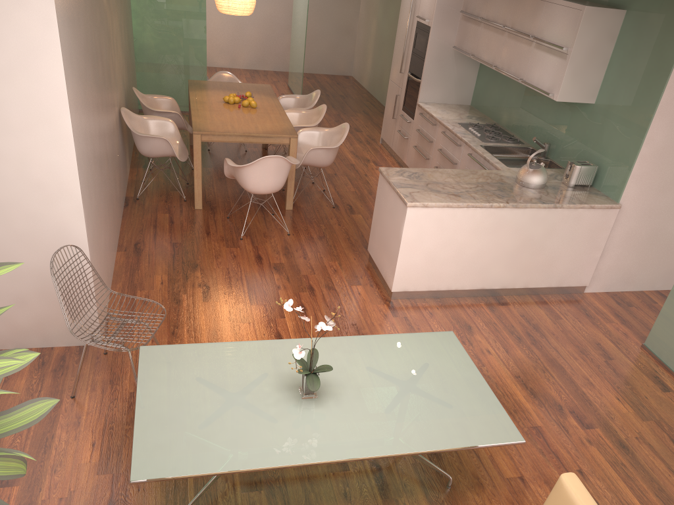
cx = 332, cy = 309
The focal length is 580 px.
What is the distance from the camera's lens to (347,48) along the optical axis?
12.0 metres

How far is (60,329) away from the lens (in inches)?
153

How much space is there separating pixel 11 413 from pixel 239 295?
3.41 m

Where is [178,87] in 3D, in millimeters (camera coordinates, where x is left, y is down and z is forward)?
(2274, -3269, 8582)

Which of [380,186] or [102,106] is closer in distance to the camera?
[102,106]

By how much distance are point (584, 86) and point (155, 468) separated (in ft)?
15.4

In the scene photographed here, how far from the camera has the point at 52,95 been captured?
3.10m

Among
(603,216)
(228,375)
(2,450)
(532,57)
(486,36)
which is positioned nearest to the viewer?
(2,450)

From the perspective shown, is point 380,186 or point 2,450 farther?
point 380,186

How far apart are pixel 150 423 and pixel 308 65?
10.9 m

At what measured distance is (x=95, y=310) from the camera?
11.7ft

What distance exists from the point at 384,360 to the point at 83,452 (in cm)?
176

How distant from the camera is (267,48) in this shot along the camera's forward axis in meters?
11.7

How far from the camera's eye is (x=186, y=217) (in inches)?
229

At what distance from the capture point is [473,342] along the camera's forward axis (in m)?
4.54

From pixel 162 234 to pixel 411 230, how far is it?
240 centimetres

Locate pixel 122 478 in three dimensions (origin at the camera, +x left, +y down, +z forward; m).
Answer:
(1.13, 0.91, 3.12)

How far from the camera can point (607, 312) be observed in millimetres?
5149

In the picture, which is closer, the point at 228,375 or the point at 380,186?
the point at 228,375

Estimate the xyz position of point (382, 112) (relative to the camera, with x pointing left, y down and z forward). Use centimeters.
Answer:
(-87, -343, 1011)

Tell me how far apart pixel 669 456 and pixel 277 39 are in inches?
418

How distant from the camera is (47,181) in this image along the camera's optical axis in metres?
3.34

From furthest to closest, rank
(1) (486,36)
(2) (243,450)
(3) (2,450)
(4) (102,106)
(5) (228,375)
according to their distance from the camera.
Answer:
(1) (486,36) > (4) (102,106) > (5) (228,375) > (2) (243,450) > (3) (2,450)
